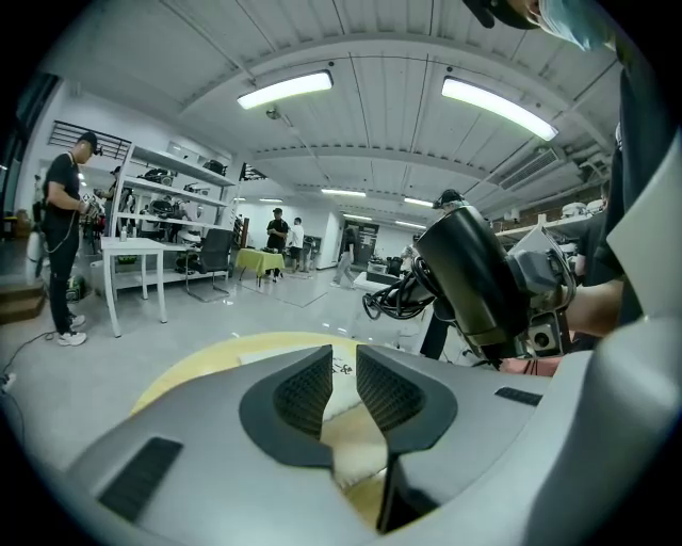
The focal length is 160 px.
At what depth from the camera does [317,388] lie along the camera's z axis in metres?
0.086

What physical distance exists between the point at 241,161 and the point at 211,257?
8.477ft

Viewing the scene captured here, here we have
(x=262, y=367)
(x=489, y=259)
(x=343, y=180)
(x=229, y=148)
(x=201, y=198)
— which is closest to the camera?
(x=262, y=367)

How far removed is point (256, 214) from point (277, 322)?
4.919 metres

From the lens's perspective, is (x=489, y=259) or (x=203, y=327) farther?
(x=203, y=327)

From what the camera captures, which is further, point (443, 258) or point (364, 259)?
point (364, 259)

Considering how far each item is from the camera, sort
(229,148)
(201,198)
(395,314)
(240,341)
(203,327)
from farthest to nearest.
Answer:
(229,148), (201,198), (203,327), (240,341), (395,314)

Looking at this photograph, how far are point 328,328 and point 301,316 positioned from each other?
18.52 inches

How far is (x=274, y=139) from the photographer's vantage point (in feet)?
8.718

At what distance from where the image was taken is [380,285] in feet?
3.940

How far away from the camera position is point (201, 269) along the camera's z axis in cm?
177.6

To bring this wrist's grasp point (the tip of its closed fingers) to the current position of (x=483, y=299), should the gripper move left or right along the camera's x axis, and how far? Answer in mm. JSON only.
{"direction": "right", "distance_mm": 113}

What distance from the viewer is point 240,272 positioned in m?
3.643

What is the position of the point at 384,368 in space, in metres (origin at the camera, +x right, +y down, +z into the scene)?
(0.023, 0.054, 0.077)

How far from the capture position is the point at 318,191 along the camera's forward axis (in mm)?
4875

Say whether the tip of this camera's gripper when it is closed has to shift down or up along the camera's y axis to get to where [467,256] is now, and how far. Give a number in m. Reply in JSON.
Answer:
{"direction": "up", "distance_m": 0.064}

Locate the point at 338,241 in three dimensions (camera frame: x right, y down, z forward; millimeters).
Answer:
(-135, -949, 5574)

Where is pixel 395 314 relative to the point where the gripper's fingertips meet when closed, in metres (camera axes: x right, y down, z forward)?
(0.073, 0.016, 0.123)

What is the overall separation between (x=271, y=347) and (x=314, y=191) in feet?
17.461

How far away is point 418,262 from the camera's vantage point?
6.74 inches

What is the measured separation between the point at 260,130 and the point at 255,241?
3816 mm

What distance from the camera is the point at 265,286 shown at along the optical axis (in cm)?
317.0

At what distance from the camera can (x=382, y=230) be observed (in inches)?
195.77

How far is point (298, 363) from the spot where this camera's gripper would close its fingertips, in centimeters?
4.4

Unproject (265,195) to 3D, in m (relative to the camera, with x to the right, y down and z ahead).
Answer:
(-2.727, -2.610, 5.160)

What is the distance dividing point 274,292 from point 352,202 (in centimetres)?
366.8
